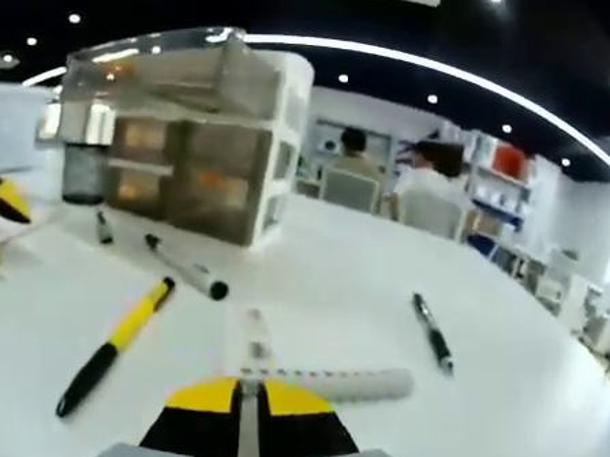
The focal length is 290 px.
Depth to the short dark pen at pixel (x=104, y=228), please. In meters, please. Its depth is about 0.264 m.
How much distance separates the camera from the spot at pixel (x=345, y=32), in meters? 2.932 m.
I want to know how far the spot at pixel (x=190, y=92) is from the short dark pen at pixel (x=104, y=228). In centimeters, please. Straight line: 18.7 cm.
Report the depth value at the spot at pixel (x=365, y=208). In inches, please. The depth is 85.2 in.
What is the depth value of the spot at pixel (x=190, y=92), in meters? Estimated at 0.187 m.
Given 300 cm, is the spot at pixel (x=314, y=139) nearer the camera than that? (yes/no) No
